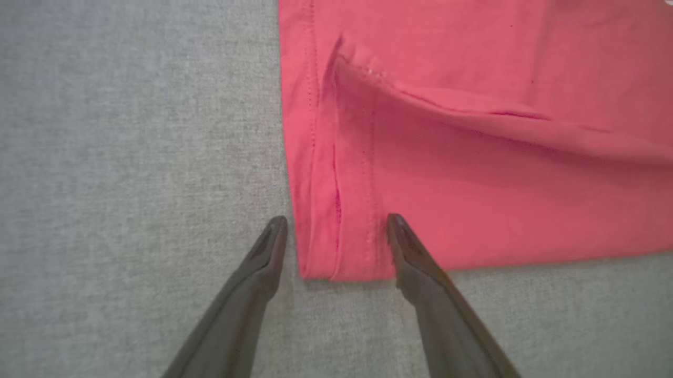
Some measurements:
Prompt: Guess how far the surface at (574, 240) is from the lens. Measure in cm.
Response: 12.7cm

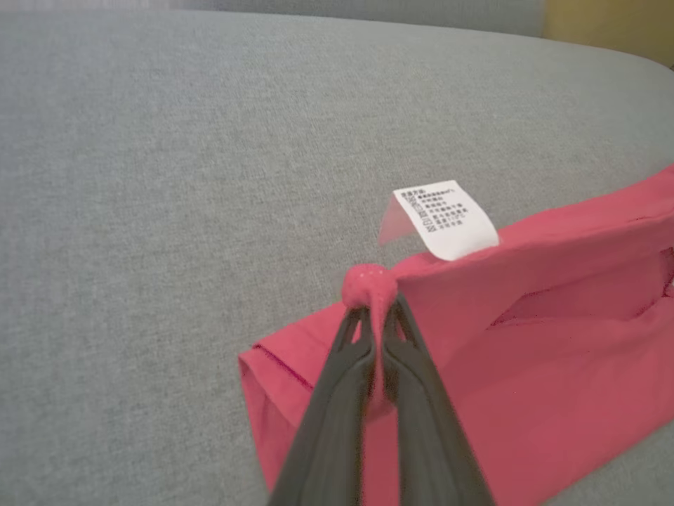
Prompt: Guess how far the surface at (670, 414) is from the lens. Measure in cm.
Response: 18.0cm

